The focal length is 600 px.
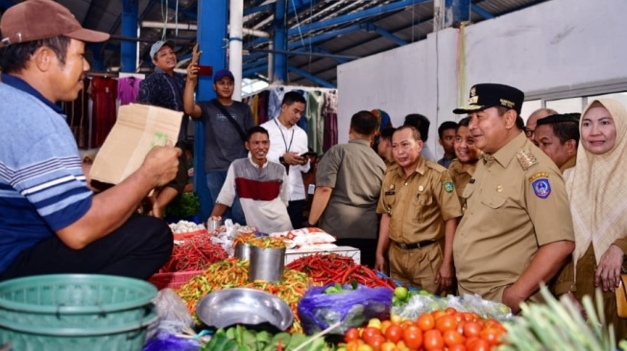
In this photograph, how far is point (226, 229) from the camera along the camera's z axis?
16.5ft

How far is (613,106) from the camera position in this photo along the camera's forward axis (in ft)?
11.3

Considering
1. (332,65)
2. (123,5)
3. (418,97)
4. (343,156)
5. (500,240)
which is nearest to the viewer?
(500,240)

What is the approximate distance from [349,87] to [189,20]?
8.17 meters

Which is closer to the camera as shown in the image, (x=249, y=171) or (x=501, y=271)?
(x=501, y=271)

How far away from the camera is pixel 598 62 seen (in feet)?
18.5

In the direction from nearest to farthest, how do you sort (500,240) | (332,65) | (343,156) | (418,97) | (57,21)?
1. (57,21)
2. (500,240)
3. (343,156)
4. (418,97)
5. (332,65)

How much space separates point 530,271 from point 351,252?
1.58m

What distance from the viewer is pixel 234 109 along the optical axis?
6582 mm

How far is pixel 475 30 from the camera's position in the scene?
730 centimetres

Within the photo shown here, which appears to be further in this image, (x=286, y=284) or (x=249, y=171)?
(x=249, y=171)

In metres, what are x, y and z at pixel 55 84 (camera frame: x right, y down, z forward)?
(-0.99, -0.35, 2.29)

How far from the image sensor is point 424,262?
4363 millimetres

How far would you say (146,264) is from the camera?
2572mm

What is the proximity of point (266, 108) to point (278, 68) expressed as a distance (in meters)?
4.16

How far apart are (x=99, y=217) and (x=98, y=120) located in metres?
7.89

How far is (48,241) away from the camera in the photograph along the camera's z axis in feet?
7.54

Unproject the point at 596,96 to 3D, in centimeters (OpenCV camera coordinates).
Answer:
(275, -77, 580)

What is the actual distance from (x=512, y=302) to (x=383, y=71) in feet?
20.6

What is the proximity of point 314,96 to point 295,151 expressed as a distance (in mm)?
4285

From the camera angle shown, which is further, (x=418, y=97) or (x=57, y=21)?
(x=418, y=97)

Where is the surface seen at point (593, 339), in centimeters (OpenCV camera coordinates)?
(71, 42, 152)

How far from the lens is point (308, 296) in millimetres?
2588
